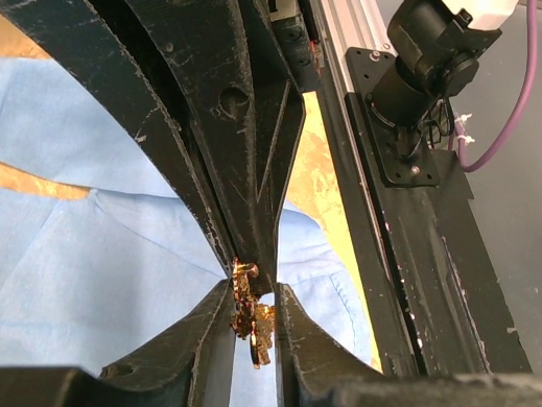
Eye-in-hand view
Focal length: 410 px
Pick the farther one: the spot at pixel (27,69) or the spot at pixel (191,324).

the spot at pixel (27,69)

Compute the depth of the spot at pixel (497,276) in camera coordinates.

405 mm

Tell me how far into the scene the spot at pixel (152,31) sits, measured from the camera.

94 mm

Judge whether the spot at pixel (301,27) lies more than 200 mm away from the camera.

no

